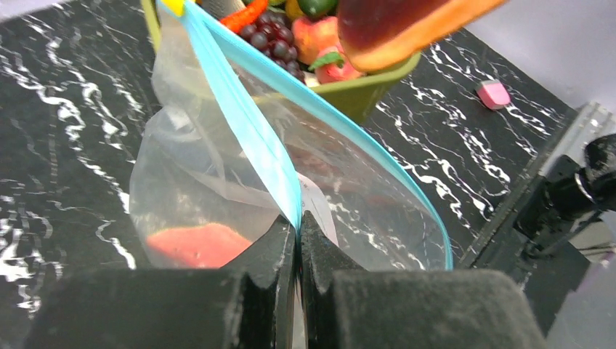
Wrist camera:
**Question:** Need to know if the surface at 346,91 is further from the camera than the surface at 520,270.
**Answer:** Nope

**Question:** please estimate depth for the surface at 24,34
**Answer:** 17.9 in

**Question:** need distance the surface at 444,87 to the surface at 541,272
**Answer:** 13.2 in

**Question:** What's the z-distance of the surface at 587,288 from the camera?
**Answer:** 17.4 in

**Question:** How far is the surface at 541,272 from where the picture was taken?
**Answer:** 17.2 in

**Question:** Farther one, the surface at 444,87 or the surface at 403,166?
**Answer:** The surface at 444,87

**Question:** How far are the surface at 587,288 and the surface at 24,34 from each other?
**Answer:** 35.1 in

